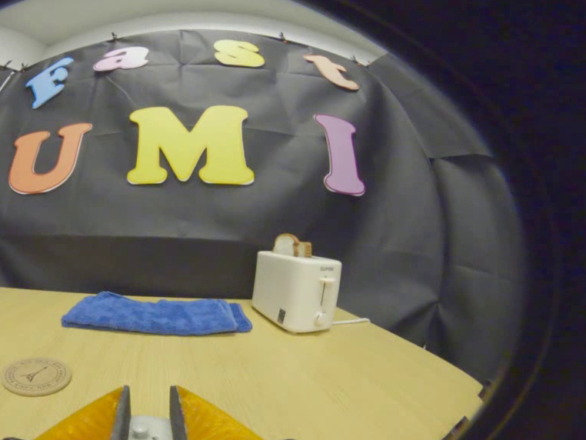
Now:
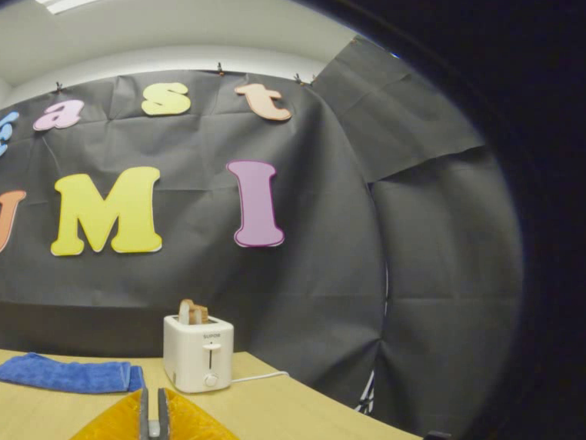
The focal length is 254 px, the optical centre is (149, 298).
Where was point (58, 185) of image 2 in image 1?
[133, 116]
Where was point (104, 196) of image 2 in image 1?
[189, 128]
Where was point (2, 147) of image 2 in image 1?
[57, 87]
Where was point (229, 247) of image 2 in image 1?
[319, 190]
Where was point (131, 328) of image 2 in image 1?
[216, 266]
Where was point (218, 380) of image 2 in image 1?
[325, 319]
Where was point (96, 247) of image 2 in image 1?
[182, 176]
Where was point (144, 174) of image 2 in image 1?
[231, 112]
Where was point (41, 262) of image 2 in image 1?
[114, 192]
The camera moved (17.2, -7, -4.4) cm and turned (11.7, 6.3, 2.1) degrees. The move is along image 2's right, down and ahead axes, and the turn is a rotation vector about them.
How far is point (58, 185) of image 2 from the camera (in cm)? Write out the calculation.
In image 1: (133, 116)
Lens distortion: too large to triangulate
Estimated depth ≈ 78.1 cm
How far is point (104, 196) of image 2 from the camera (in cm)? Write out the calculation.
In image 1: (189, 128)
Lens distortion: too large to triangulate
Estimated depth ≈ 76.4 cm
